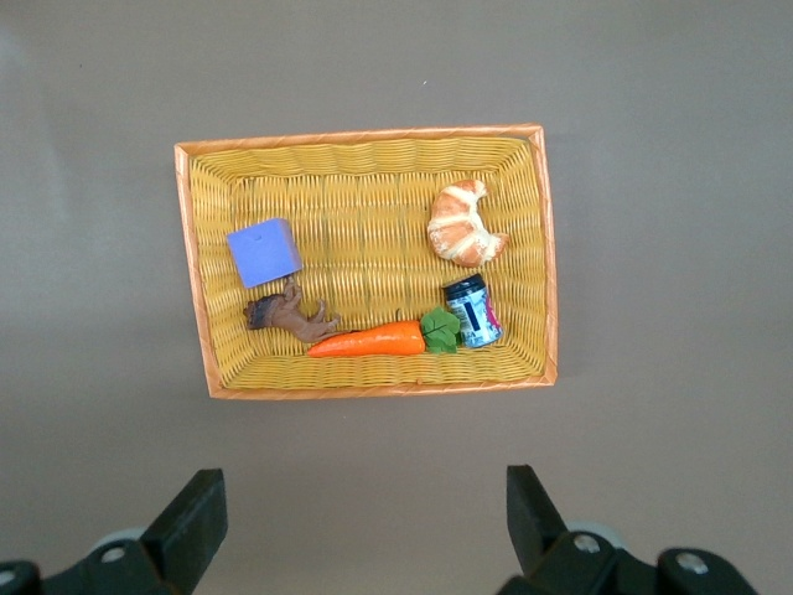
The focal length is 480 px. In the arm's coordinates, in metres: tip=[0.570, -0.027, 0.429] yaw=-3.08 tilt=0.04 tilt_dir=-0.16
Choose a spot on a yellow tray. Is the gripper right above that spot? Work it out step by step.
Yellow tray: at (200, 268)
Spot straight below the gripper: (400, 311)
Gap right in the picture ≈ -0.211 m
Gap up in the picture ≈ 0.058 m
Picture right, in the arm's axes = (cos(yaw), sin(yaw)) = (cos(-3.08), sin(-3.08)) = (-0.998, -0.062)
Picture up, in the arm's axes = (-sin(yaw), cos(yaw)) = (0.062, -0.998)
Move = gap right * picture right + gap up * picture up = -0.211 * (-0.998, -0.062) + 0.058 * (0.062, -0.998) = (0.214, -0.045) m
Target = tip + move = (0.570, -0.027) + (0.214, -0.045) = (0.784, -0.072) m
Distance to move = sqrt(0.214^2 + (-0.045)^2) = 0.219 m
Lined up (within 0.02 m)? 0.219 >= 0.02, so no
